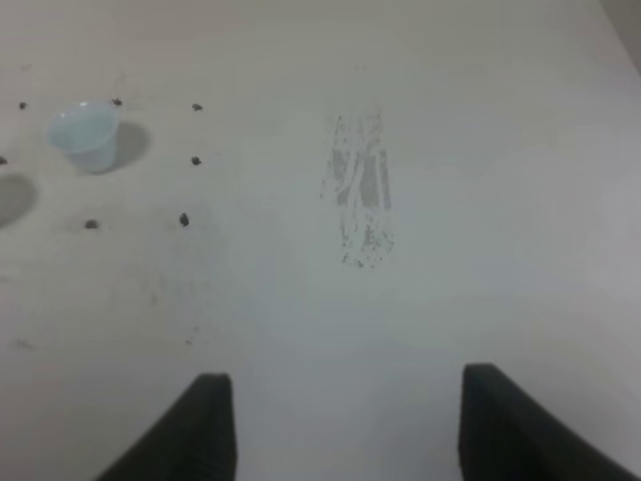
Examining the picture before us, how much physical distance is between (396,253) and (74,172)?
10.81 inches

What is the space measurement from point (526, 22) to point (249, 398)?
478 millimetres

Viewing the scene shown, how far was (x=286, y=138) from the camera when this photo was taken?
1.722 ft

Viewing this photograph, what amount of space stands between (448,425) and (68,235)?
0.31 meters

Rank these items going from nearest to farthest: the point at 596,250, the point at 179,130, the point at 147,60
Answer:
the point at 596,250 → the point at 179,130 → the point at 147,60

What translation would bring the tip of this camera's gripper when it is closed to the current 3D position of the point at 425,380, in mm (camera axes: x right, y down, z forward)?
(63, 56, 265)

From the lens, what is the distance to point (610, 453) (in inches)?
13.99

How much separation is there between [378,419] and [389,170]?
0.21 m

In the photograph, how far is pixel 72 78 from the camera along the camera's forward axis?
0.58 meters

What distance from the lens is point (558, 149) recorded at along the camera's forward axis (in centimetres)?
50.9

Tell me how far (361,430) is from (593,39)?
465mm

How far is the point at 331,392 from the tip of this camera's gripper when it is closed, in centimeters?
26.9

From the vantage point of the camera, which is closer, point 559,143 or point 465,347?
point 465,347

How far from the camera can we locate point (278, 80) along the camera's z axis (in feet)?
1.89

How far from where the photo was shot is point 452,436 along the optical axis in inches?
14.26

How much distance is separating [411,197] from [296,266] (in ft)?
0.36

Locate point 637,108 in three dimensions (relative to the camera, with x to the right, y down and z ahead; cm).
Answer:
(28.2, -12.0, 53.9)

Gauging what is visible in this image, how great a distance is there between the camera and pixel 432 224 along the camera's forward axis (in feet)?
1.52

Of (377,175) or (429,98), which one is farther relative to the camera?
(429,98)

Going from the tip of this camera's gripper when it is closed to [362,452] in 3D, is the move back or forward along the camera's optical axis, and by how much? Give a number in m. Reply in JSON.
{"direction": "forward", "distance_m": 0.238}

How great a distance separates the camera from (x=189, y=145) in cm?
52.3

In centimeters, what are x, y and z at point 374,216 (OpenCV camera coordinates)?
(4.3, -2.1, 46.9)

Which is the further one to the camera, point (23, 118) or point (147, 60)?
point (147, 60)

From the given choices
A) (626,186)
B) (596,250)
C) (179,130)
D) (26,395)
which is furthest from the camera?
(179,130)

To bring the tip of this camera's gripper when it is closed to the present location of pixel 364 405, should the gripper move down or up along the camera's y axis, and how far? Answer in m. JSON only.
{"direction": "down", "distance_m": 0.069}

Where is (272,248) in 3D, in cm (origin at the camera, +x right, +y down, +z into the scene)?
(-3.4, 0.3, 45.2)

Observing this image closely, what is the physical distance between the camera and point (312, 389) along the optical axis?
38.3 centimetres
